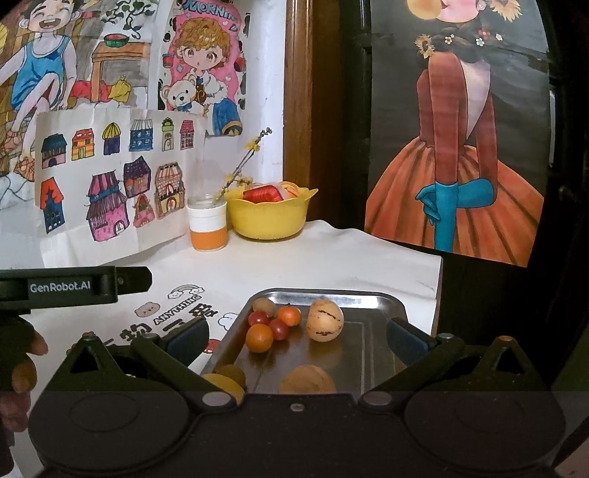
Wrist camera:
**Question:** Based on this photo, what's the distance between the orange tomato at (259, 338) and the brownish fruit at (263, 306)? Roughly is fine.
**Answer:** Approximately 7 cm.

**Question:** Checking: how far is the metal tray at (379, 299) from my camera right now? Roughly is fine.
**Answer:** Approximately 35 cm.

**Question:** What depth does the camera see the orange-and-white cup at (206, 228) at? Roughly is fine.
**Answer:** Approximately 51 cm.

**Question:** What's the range from the camera to the yellow bowl at (270, 216)? Roughly is fine.
**Answer:** Approximately 54 cm.

**Question:** Straight-line distance, the pale streaked melon-like fruit at (325, 319) to the yellow bowl at (270, 216)? Roughly is fine.
**Answer:** Approximately 31 cm.

**Question:** What depth does the camera see the tan round fruit at (307, 380) at? Roughly is fine.
**Answer:** Approximately 19 cm.

